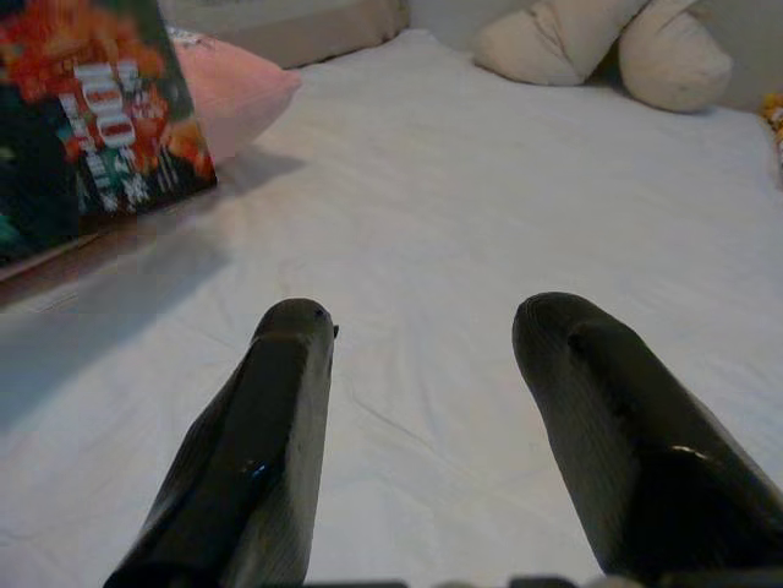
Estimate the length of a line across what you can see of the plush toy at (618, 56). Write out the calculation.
Actual size ≈ 43.3 cm
Endpoints: (475, 56), (728, 56)
Apparent size = 728 - 475 = 253 px
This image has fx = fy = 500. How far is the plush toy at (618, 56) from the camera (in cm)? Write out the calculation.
Distance from the camera = focal length · actual size / apparent size = 500 · 43.3 / 253 = 85.6 cm
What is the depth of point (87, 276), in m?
0.348
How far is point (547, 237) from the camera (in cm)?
48.2
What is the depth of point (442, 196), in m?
0.521
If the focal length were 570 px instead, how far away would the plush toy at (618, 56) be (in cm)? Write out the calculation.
Distance from the camera = focal length · actual size / apparent size = 570 · 43.3 / 253 = 97.6 cm
